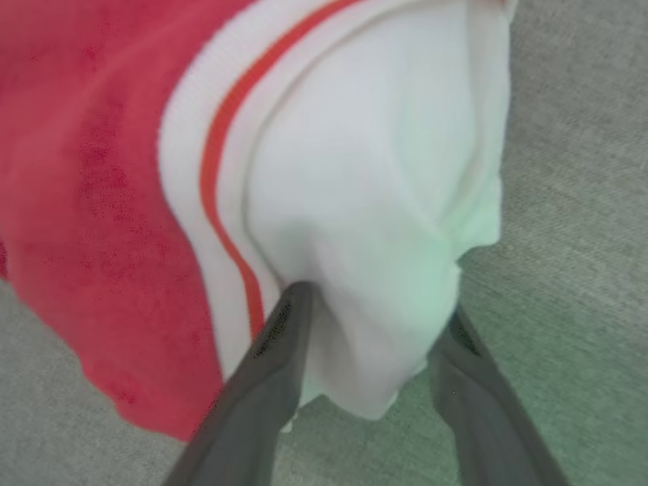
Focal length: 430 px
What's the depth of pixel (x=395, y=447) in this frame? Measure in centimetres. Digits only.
12
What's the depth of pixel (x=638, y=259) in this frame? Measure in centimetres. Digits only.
11
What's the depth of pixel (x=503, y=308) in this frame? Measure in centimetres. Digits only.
11
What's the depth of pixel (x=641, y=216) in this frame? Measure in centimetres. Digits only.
11
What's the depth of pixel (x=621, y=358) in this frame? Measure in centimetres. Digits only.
11
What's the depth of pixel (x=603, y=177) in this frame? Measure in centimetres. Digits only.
11
